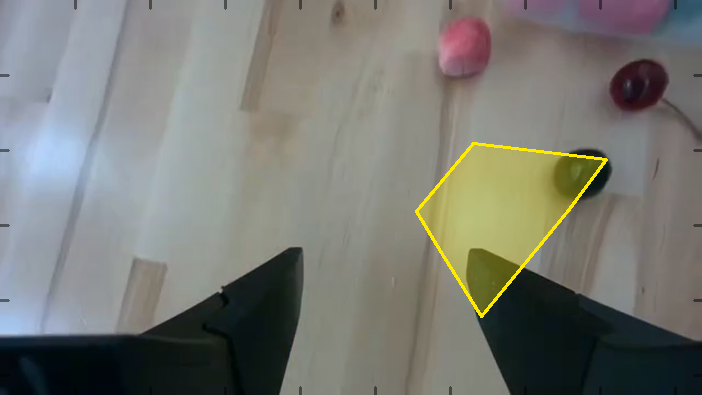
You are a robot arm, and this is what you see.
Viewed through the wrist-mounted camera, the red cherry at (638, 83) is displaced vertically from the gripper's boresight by 5 cm up.
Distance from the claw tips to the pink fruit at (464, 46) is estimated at 12 cm.
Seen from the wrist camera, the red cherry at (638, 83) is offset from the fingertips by 12 cm right.
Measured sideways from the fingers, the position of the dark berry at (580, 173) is 9 cm right.
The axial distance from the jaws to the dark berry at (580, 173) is 6 cm.
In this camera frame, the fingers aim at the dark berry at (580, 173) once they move up.
